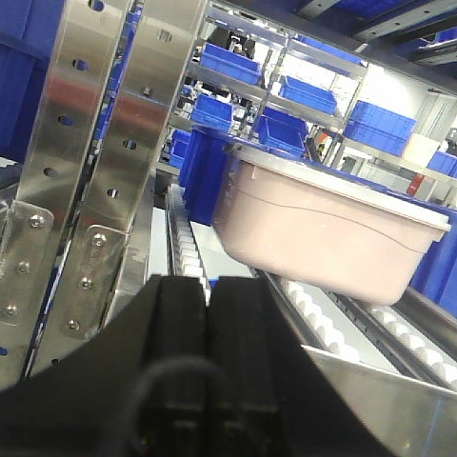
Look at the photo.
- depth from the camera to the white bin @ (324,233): 61.3cm
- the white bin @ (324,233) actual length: 30.3cm
